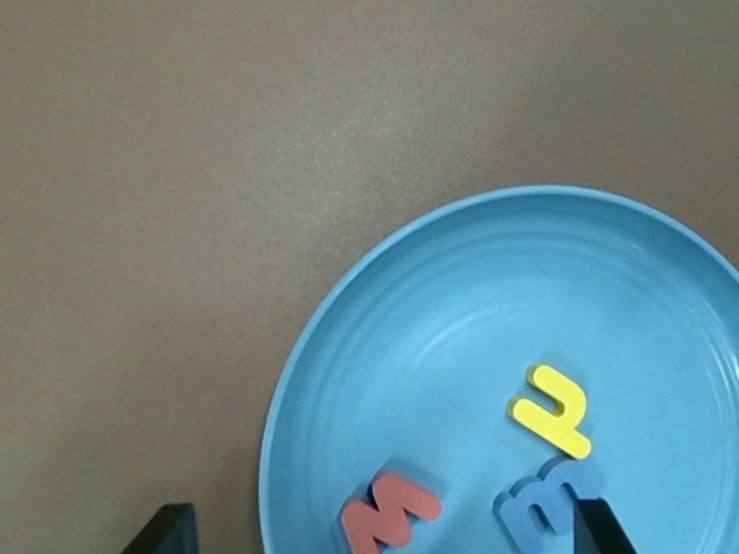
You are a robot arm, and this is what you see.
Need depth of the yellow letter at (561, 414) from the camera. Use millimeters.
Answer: 227 mm
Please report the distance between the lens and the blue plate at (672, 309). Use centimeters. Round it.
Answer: 23 cm
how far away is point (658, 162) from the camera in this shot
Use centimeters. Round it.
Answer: 25 cm
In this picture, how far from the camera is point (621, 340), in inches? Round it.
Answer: 9 in
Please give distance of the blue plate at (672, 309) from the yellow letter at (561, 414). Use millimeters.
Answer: 60 mm
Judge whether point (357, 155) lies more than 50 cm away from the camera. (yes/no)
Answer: no
